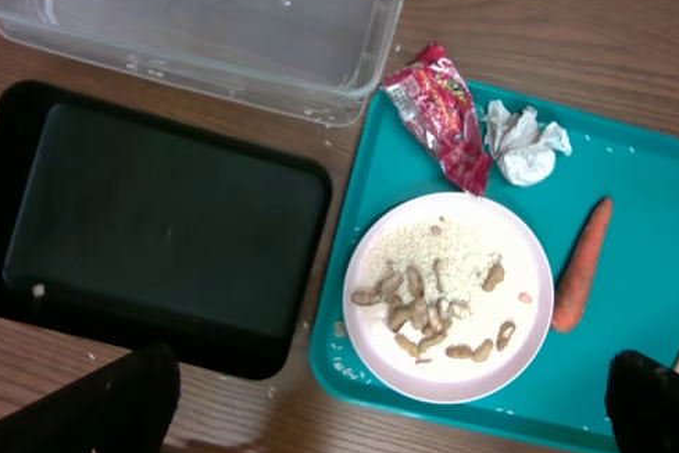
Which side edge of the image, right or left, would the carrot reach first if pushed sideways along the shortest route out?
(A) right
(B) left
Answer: A
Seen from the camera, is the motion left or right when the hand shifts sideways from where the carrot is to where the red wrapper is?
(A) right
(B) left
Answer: B
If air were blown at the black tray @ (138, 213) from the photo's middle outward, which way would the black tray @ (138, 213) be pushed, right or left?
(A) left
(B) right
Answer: A
